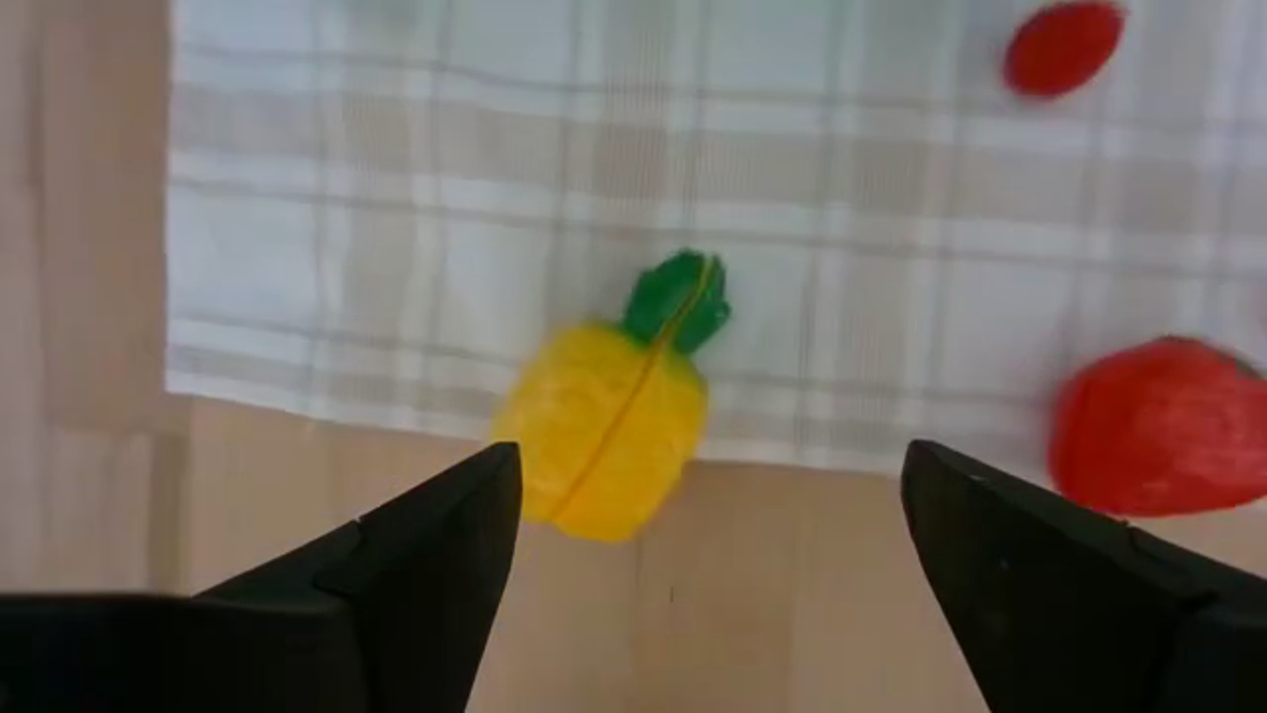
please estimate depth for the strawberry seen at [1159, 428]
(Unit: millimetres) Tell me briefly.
In this image, the depth of the strawberry seen at [1159, 428] is roughly 145 millimetres.
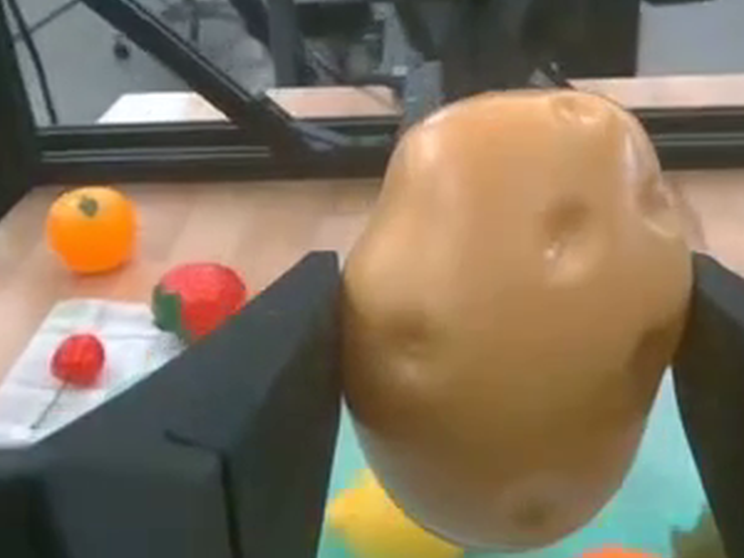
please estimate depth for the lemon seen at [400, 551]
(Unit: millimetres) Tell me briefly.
In this image, the depth of the lemon seen at [400, 551] is roughly 285 millimetres.
